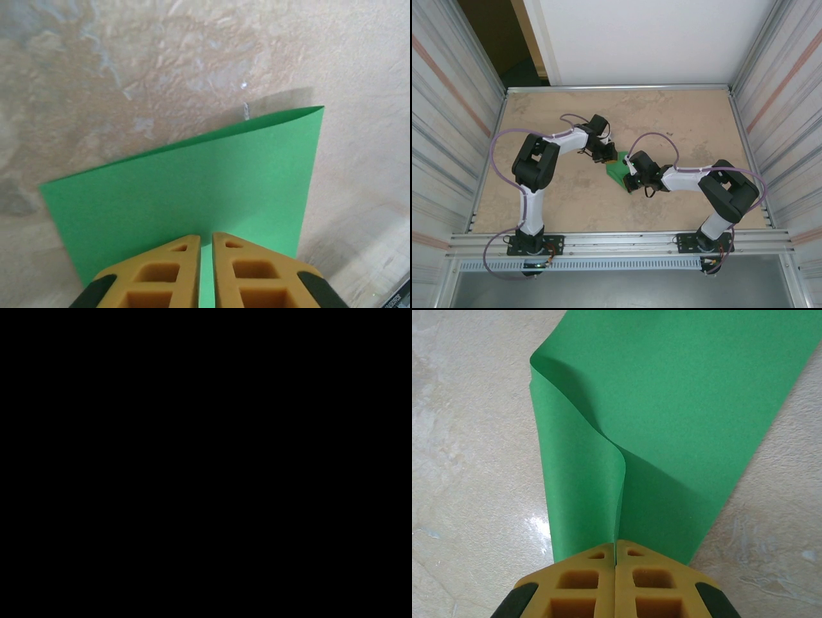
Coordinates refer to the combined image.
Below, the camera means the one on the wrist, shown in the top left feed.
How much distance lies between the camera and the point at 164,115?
71 millimetres

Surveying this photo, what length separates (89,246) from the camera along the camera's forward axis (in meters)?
0.072

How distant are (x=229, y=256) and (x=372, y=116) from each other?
4.66 inches

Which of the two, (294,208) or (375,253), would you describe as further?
(375,253)

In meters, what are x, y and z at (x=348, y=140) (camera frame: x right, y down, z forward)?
(0.078, -0.007, 0.132)

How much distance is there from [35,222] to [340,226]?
0.583 ft

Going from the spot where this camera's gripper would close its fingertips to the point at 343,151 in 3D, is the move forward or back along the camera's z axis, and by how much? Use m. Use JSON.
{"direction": "forward", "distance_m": 0.040}

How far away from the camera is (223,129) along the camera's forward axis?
0.084 meters

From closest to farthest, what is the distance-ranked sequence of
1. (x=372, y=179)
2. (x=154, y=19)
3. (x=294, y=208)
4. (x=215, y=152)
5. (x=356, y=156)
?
(x=154, y=19) → (x=215, y=152) → (x=294, y=208) → (x=356, y=156) → (x=372, y=179)

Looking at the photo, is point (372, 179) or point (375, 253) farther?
point (375, 253)

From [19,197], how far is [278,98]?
0.085 metres

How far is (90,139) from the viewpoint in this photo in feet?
0.206

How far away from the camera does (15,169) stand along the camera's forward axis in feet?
0.185

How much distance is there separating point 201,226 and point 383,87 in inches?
4.79

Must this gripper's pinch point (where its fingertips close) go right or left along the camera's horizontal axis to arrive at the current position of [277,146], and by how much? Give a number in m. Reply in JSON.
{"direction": "right", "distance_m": 0.029}

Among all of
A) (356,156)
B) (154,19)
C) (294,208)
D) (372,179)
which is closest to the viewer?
(154,19)

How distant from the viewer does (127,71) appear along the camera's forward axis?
61 millimetres

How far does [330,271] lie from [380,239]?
7.9 cm

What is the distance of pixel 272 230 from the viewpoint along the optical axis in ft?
0.389

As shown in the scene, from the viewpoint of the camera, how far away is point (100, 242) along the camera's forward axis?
7.4 cm

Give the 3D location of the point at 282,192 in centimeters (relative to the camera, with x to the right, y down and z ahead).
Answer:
(3.6, 1.8, 11.1)

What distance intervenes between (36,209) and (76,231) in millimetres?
12

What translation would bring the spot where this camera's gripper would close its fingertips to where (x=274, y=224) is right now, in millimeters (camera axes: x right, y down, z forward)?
(33, -1, 23)

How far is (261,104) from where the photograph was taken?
3.51 inches

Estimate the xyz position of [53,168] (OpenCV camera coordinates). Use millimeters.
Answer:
(-37, 4, 60)

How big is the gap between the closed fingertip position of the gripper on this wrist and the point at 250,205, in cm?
2.4

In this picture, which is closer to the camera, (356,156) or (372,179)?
(356,156)
